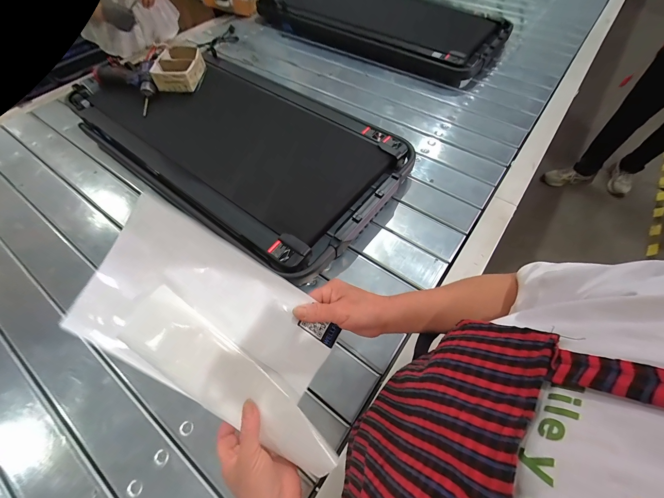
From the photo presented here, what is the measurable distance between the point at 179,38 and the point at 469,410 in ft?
6.352

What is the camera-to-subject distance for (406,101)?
1014 mm

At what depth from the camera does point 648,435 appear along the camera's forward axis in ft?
0.434

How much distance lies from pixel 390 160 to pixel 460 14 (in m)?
1.158

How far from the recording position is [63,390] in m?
0.538

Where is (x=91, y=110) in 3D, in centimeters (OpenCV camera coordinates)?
(-79.3, -45.8, 92.7)

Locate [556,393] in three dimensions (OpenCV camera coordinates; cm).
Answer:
(13.7, 8.8, 17.1)

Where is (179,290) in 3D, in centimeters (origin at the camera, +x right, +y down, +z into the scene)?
(-17.0, 4.6, 31.3)

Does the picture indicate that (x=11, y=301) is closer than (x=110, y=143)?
Yes

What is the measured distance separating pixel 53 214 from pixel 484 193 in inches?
47.35

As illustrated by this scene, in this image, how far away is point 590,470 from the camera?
13.6 cm

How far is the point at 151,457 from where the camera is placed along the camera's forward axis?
18.54 inches

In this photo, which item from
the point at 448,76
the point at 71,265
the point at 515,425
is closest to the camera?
the point at 515,425

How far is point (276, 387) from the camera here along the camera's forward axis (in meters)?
0.311

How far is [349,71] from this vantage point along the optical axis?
1.207 metres

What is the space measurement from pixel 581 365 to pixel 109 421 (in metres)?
0.690

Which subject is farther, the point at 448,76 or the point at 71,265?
the point at 448,76

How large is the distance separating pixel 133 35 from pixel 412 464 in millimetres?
1797

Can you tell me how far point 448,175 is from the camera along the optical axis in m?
0.818

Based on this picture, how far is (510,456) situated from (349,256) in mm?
534

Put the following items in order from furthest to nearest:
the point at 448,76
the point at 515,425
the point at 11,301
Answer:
1. the point at 448,76
2. the point at 11,301
3. the point at 515,425

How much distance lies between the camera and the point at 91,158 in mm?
912

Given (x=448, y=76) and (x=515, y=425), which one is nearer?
(x=515, y=425)
